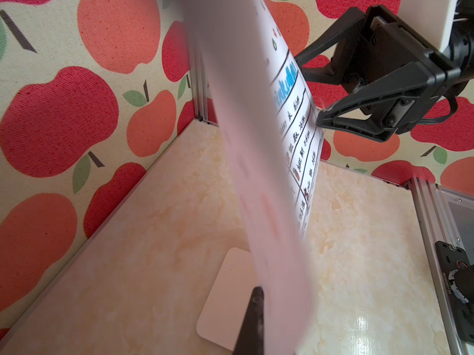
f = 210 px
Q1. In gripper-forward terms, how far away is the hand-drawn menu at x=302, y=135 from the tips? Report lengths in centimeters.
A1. 8.7 cm

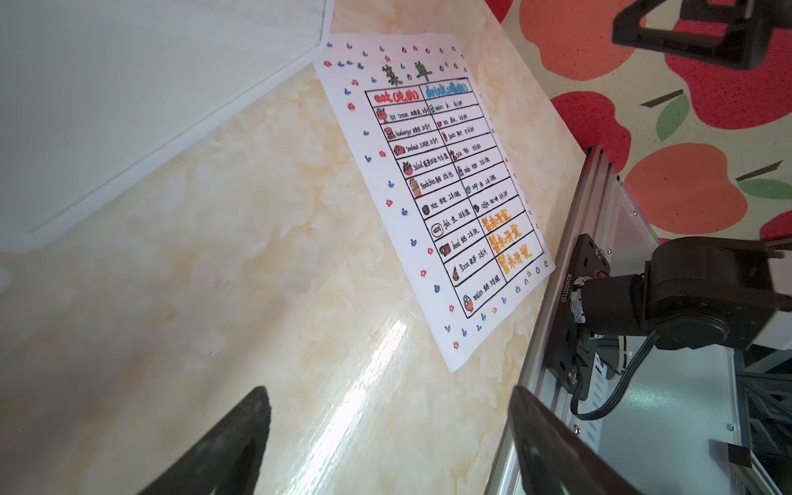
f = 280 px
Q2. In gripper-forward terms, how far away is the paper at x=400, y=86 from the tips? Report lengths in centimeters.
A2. 25.3 cm

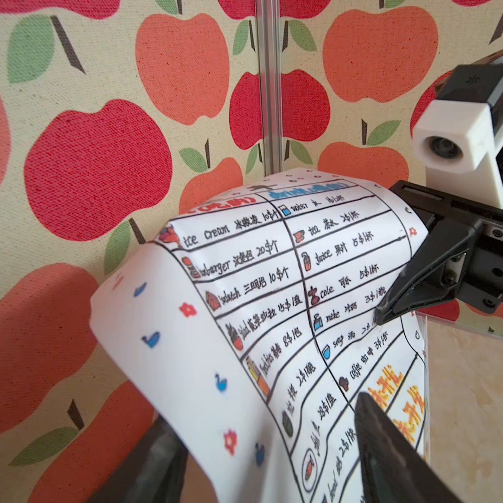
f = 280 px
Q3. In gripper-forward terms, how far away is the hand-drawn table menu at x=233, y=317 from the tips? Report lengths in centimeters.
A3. 2.9 cm

